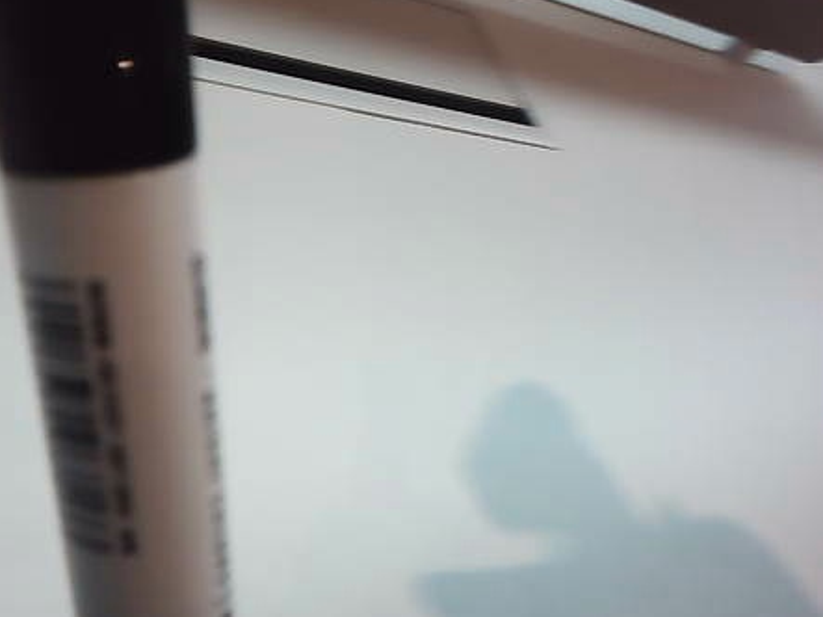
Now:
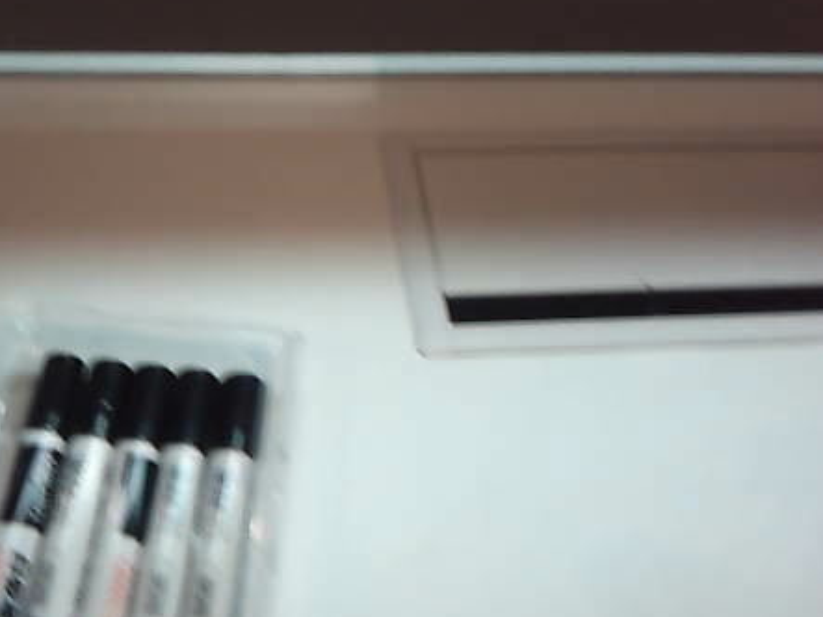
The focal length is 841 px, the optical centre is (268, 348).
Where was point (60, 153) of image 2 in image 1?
out of view
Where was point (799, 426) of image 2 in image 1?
hidden
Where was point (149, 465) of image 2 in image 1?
out of view
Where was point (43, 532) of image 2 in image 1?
out of view
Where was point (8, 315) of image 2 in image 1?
out of view
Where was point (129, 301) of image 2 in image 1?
out of view
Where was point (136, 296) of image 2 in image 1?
out of view
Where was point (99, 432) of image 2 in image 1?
out of view
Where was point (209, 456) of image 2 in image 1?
out of view
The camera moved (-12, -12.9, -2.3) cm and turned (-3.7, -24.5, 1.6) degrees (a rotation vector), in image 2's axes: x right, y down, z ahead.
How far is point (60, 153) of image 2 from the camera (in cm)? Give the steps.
In image 1: out of view, so can't triangulate
Depth ~ 36.1 cm
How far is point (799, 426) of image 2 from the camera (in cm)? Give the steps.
In image 1: hidden, so can't triangulate
Depth ~ 32.1 cm
